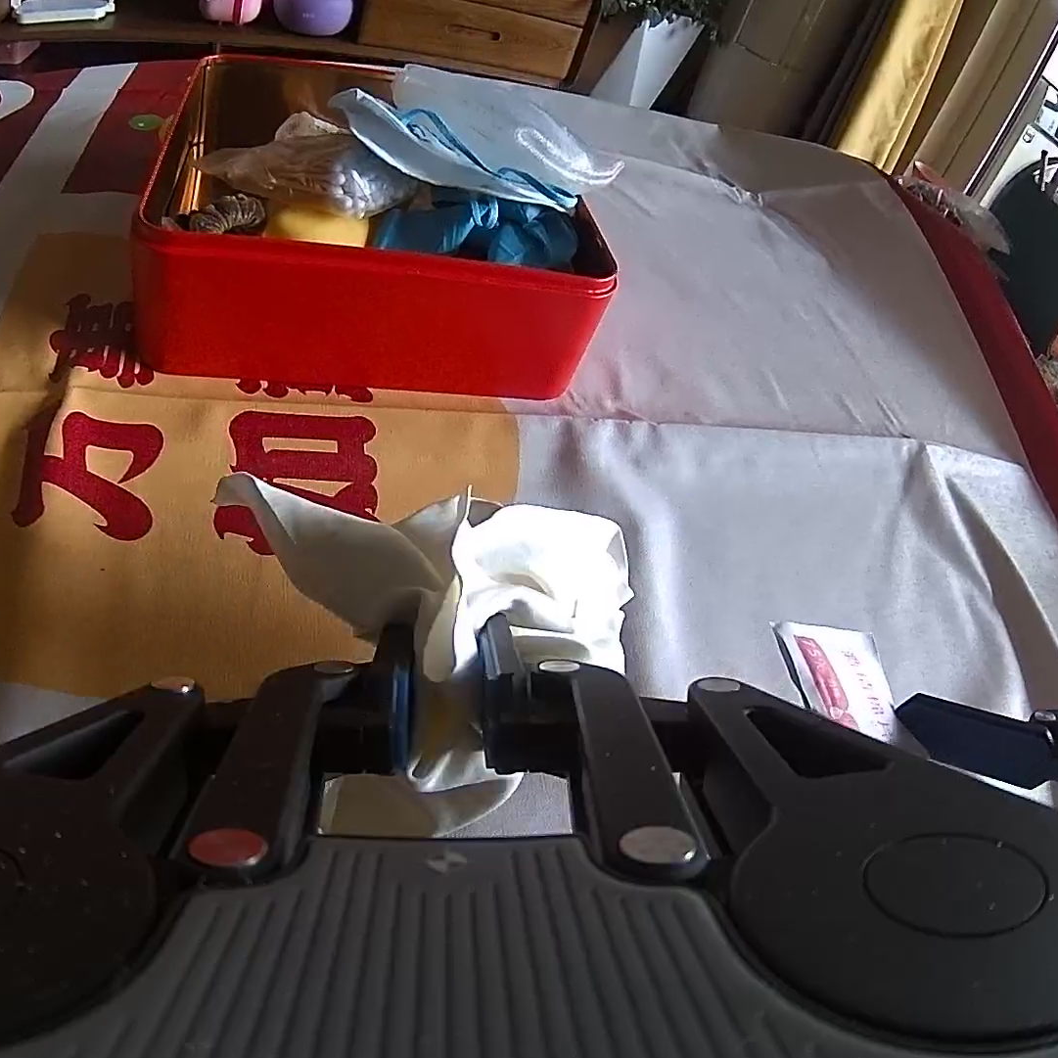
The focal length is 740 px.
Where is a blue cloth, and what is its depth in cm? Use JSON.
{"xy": [481, 226], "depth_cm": 28.9}
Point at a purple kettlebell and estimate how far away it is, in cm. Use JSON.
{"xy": [312, 0], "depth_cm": 131.7}
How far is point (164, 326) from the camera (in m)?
0.244
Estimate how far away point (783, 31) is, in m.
1.411
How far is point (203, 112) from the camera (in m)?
0.347
